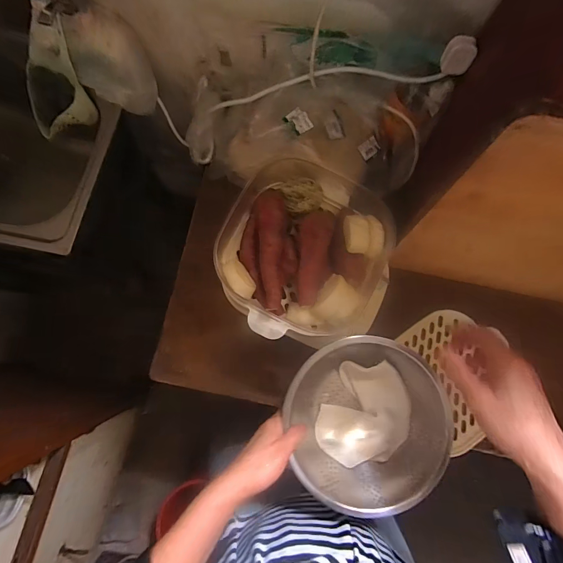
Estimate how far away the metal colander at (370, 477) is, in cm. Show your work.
Endpoints: (367, 334), (367, 518)
Actual span ~ 26.6 cm
Span in the image = 518 - 334 = 184 px
Focal length ~ 340 px
Depth = focal length * actual span / span in the image = 340 * 26.6 / 184 = 49.2 cm
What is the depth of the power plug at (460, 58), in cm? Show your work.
Endpoints: (459, 35), (459, 75)
Actual span ~ 6.0 cm
Span in the image = 75 - 35 = 40 px
Depth = focal length * actual span / span in the image = 340 * 6.0 / 40 = 51.0 cm
